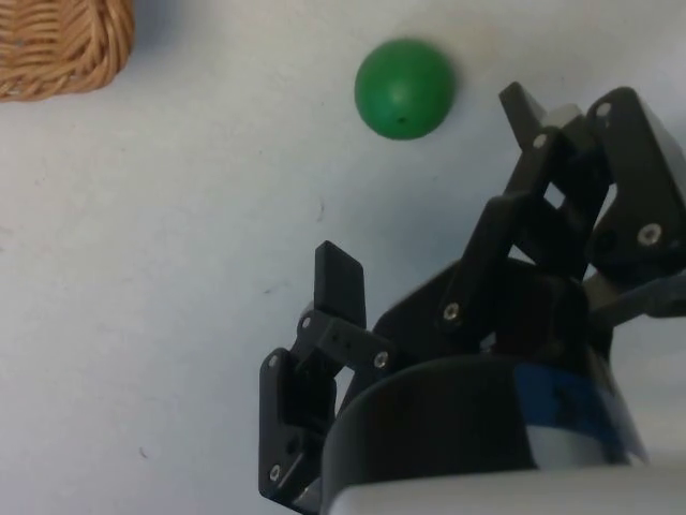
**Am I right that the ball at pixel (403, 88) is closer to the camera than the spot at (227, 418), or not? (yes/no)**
Yes.

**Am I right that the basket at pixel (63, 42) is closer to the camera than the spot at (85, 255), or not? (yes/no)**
Yes.

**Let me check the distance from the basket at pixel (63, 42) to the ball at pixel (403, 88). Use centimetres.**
Looks like 13.5cm.

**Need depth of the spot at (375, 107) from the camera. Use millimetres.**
284mm, roughly.

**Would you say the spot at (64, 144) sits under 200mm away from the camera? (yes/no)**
No.

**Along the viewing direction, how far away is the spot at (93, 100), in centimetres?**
Approximately 32.5cm.

